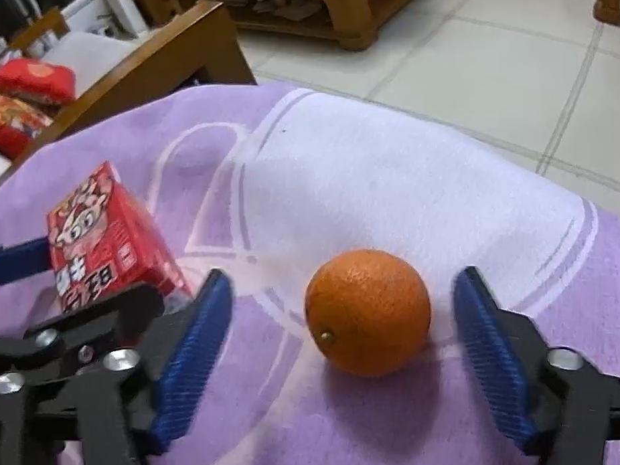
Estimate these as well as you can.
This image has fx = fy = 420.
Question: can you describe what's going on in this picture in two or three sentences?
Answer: an open gripper with black and blue fingers is reaching toward an orange fruit on a purple and white cloth. a red box with a cartoon character on it is off to the left. behind the cloth there's a pale tiled floor and some wooden furniture.

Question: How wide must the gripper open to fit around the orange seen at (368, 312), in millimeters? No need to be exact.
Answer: 35 mm

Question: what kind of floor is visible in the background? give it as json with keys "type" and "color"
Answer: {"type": "tile", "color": "off-white"}

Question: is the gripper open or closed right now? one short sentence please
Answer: the gripper is open, with its two fingers spread apart.

